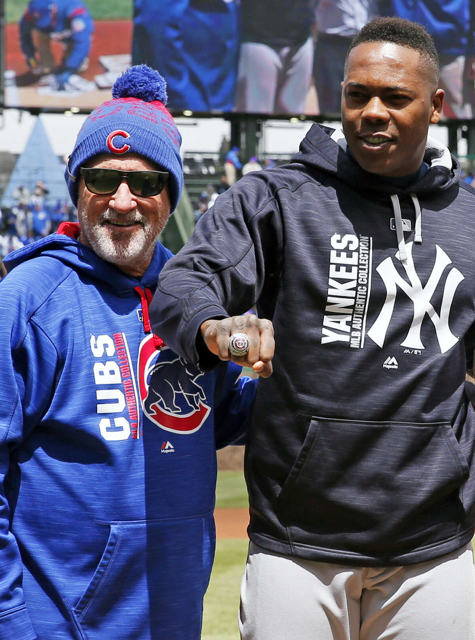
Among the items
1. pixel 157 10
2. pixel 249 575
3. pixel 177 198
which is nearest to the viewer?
pixel 249 575

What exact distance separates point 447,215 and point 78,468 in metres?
0.96

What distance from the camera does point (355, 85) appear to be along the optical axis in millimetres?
1663

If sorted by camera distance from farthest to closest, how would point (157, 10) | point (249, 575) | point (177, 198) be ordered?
point (157, 10)
point (177, 198)
point (249, 575)

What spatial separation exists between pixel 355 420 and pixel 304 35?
23.0 m

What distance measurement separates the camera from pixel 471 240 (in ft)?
5.73

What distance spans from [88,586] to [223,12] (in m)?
22.7

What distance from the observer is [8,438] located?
5.20 ft

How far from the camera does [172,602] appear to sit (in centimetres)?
174

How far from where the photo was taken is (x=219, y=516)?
17.2 feet

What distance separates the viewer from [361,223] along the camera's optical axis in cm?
170

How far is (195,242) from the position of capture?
1.53 m

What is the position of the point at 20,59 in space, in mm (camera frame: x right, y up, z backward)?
(-5961, 7162, -22031)

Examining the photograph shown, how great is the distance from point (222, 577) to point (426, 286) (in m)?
2.94

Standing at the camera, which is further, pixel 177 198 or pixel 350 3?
pixel 350 3

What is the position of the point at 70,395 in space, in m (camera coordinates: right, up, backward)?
(-0.35, -0.16, -1.67)

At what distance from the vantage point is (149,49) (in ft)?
73.6

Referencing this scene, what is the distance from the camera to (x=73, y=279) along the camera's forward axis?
1775 millimetres

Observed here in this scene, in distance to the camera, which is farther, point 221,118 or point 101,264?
point 221,118

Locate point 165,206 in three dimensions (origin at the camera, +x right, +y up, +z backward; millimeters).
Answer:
(-175, 276, -1943)

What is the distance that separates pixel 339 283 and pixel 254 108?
2183 centimetres

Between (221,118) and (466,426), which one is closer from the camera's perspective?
(466,426)

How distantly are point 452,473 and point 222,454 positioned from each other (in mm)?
4019
